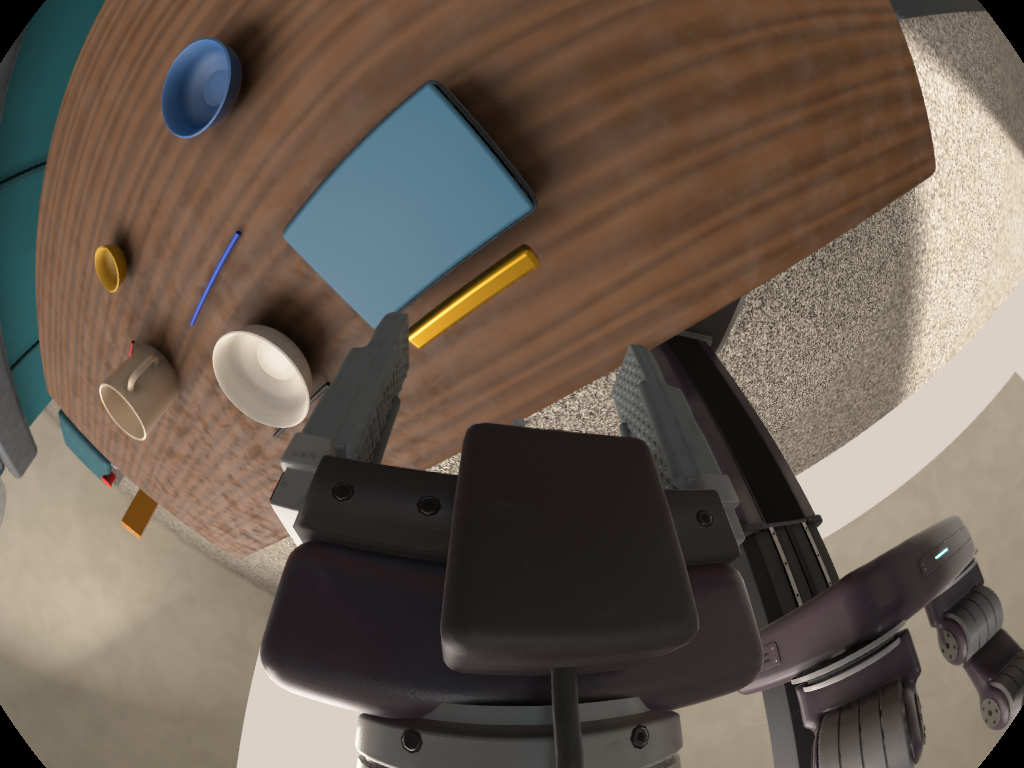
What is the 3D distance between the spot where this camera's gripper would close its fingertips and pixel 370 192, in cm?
18.2

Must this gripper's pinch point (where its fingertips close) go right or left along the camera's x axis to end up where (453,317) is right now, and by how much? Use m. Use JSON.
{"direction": "left", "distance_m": 0.050}

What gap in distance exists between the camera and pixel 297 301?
13.54 inches

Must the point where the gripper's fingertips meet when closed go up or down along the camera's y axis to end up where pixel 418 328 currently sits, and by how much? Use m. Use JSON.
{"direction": "up", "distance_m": 0.034}

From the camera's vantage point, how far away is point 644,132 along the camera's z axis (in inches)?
9.70

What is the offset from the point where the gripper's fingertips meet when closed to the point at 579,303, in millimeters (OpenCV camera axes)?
(65, -67, 194)

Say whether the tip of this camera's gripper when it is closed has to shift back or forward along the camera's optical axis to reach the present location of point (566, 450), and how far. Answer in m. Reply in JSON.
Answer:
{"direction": "back", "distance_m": 0.104}

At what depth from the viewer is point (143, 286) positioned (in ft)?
1.009

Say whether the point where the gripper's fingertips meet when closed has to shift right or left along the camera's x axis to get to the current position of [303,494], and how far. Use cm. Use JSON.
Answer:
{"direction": "left", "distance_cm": 5.1}

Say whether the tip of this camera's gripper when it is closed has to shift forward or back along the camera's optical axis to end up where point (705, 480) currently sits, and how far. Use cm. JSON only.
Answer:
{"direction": "back", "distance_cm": 6.6}

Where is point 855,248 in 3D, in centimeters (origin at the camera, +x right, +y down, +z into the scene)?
(146.5, -57.8, 98.0)

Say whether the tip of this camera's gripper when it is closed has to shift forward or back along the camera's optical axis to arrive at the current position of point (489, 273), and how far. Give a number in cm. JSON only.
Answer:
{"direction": "forward", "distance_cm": 11.0}

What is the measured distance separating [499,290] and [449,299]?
4.2cm

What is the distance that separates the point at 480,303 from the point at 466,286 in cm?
1.8

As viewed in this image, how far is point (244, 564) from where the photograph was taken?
3.050m

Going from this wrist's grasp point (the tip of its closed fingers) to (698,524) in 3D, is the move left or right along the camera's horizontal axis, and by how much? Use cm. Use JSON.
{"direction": "right", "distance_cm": 4.0}

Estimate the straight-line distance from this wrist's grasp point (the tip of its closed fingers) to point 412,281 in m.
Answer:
0.159

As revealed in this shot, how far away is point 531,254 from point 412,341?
0.124m

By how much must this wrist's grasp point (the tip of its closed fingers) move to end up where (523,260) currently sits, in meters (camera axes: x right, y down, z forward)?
(0.006, -0.079, 0.101)

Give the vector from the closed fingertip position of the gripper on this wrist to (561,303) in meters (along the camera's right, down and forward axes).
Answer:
(0.047, -0.067, 0.195)
